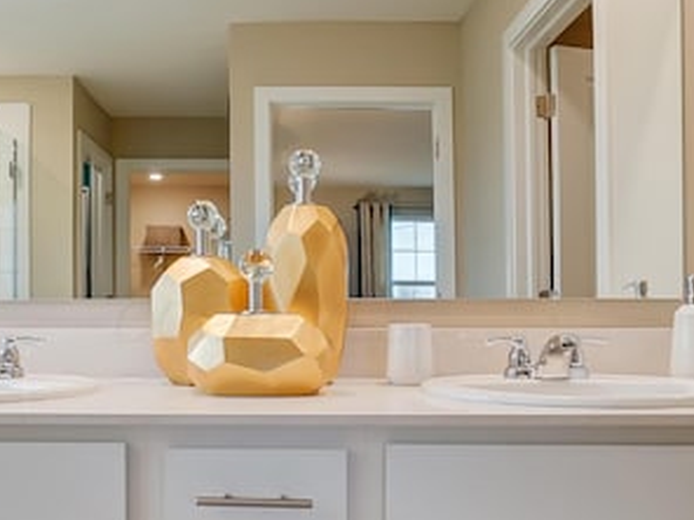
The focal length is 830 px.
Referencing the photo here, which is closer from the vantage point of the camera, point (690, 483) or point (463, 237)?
point (690, 483)

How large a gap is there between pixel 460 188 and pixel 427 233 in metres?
0.11

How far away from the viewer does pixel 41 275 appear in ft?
5.31

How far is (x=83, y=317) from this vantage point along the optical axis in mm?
1631

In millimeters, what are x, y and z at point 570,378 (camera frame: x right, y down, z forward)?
(382, 207, 1476)

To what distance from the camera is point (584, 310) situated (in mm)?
1682

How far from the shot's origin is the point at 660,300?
168cm

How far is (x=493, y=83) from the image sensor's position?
5.56 feet

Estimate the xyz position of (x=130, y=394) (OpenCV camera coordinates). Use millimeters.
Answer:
(-344, 213, 1283)

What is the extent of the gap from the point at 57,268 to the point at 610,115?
3.70 ft

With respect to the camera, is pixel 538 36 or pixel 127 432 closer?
pixel 127 432

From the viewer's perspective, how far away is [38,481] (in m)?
1.05

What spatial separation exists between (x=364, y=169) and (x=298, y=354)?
19.3 inches

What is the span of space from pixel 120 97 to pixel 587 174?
927 mm

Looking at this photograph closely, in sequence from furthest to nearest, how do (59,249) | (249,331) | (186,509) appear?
(59,249) → (249,331) → (186,509)

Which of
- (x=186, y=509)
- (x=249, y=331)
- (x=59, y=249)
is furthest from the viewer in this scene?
(x=59, y=249)

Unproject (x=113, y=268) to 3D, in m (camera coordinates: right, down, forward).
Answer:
(-0.47, 0.02, 1.63)

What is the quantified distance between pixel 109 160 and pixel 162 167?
0.11 m

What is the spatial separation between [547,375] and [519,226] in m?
0.33

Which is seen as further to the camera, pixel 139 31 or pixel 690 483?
pixel 139 31

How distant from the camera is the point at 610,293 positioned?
66.1 inches

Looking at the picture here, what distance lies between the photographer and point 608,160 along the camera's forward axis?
1705 mm

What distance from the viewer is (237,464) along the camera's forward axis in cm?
108
